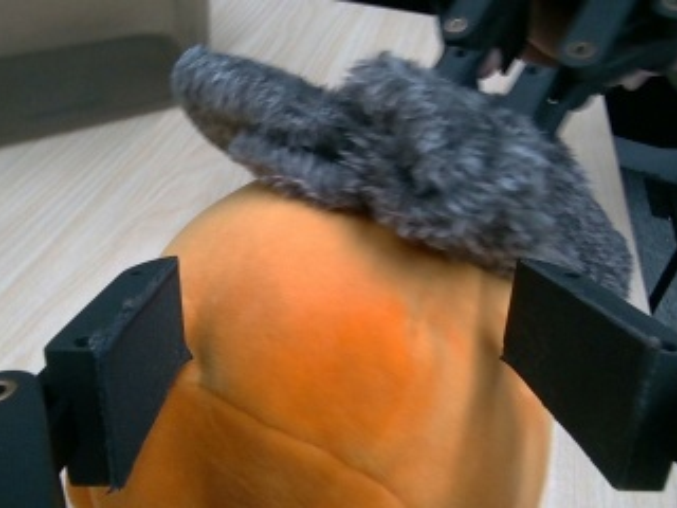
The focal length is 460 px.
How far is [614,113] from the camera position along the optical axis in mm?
1173

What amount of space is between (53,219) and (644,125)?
1.321 metres

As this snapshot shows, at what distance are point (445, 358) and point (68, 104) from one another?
0.275m

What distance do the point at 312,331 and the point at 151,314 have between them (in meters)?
0.039

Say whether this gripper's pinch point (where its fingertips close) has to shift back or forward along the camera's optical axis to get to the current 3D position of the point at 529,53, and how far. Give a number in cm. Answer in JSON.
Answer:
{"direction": "forward", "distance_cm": 5.8}

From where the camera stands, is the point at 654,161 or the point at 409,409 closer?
the point at 409,409

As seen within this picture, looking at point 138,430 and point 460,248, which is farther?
point 460,248

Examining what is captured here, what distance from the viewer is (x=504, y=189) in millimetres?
106

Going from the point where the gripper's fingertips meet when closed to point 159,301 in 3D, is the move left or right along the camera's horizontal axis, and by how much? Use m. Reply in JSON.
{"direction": "left", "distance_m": 0.033}

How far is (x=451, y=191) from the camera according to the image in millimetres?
107

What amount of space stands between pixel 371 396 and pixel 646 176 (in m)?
1.610

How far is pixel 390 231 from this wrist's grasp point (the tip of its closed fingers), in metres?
0.019

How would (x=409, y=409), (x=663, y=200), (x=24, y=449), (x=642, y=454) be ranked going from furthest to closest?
(x=663, y=200)
(x=409, y=409)
(x=642, y=454)
(x=24, y=449)

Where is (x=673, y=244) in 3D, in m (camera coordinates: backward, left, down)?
(-1.243, -0.862, -0.025)

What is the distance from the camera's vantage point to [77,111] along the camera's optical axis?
275 millimetres

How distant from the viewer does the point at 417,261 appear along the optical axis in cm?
11.8

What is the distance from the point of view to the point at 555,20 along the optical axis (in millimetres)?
158

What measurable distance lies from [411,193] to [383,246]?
15 mm

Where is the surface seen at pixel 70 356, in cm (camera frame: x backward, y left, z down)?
(-6.0, 3.6, 1.4)

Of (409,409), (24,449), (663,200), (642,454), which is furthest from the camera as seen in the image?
(663,200)

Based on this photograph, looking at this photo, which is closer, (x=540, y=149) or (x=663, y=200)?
(x=540, y=149)

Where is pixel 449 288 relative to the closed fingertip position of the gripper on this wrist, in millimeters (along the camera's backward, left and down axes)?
(-2, -26, 1)

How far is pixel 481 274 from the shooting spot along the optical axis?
11.9 centimetres

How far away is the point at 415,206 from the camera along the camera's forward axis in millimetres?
111

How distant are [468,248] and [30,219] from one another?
8.97 inches

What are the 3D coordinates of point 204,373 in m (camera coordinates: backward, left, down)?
(-0.090, 0.027, 0.024)

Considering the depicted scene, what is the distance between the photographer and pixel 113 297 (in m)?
0.075
